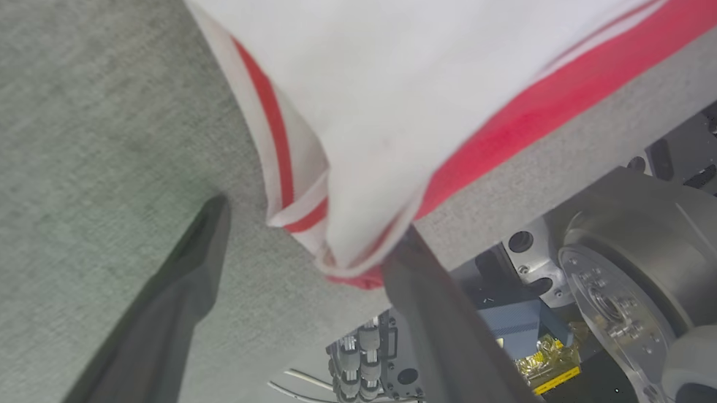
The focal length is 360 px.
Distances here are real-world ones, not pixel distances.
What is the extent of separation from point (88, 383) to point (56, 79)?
6.6 cm

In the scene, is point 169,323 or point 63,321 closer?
point 169,323

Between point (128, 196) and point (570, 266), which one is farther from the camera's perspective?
point (570, 266)

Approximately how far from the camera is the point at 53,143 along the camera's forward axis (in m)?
0.079

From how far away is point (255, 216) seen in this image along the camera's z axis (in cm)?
10.5

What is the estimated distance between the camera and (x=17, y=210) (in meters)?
0.085

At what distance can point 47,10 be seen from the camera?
6.7 cm

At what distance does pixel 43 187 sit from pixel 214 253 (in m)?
0.050

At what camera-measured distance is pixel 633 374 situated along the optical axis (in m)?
0.387

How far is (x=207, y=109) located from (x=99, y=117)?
1.02 inches

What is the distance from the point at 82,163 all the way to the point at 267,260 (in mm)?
59

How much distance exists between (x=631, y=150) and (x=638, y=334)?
0.265 m

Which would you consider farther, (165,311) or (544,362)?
(544,362)

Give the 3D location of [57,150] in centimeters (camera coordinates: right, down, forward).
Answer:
(-7.5, -1.3, 8.0)

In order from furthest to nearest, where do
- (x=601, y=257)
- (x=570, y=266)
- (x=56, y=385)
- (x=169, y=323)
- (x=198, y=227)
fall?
(x=570, y=266) → (x=601, y=257) → (x=56, y=385) → (x=198, y=227) → (x=169, y=323)

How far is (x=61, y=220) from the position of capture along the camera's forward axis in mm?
89

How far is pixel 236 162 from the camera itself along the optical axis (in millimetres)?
95

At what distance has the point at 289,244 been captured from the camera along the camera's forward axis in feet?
0.374

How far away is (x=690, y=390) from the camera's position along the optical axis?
0.713 feet

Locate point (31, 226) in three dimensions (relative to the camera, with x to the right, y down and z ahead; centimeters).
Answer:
(-8.9, 0.7, 8.8)

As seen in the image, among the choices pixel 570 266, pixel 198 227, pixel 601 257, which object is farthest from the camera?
pixel 570 266

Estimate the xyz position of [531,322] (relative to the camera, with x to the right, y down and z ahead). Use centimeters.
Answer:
(19.6, 13.7, 43.3)

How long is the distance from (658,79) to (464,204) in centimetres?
8.0
